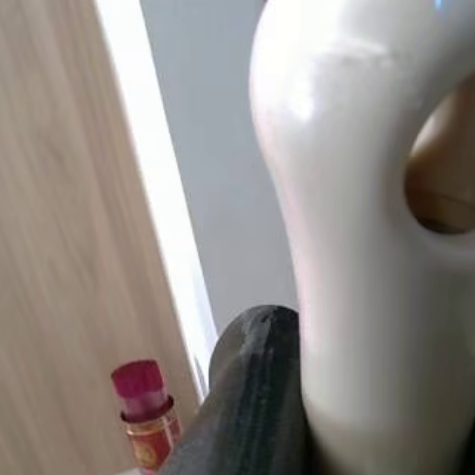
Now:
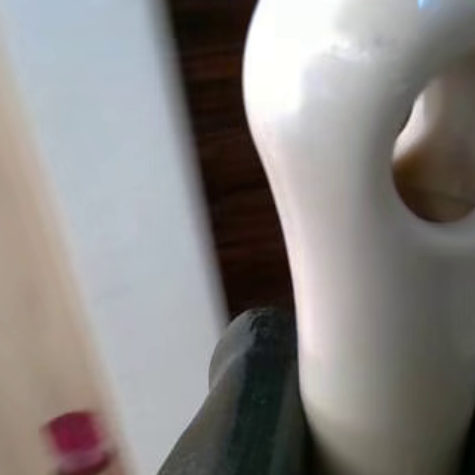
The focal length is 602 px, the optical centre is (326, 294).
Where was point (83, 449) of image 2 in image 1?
[149, 393]
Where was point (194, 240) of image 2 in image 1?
hidden
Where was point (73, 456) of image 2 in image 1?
[140, 400]
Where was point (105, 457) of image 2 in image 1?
[167, 401]
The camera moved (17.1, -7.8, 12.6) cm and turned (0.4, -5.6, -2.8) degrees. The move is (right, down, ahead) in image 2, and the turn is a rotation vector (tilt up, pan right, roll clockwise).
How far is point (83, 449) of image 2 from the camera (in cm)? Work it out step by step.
Same point in image 1: (149, 393)
Lens distortion: small
Corrected for the turn = (149, 393) rotated by (-0.4, 5.6, 2.8) degrees = (207, 388)
Disparity in x = 207 − 83 = 124 px
Pixels from centre = 207 − 326 = -119 px
Depth = (focal length × move right − pixels from centre × move ahead) ÷ disparity = (602 × 17.1 − (-119) × 12.6) ÷ 124 = (10294.2 − (-1499.4)) ÷ 124 = 11793.6 ÷ 124 = 95.1 cm
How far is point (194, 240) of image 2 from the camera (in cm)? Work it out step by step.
Same point in image 1: hidden, so can't triangulate
Depth by eye ≈ 67.2 cm
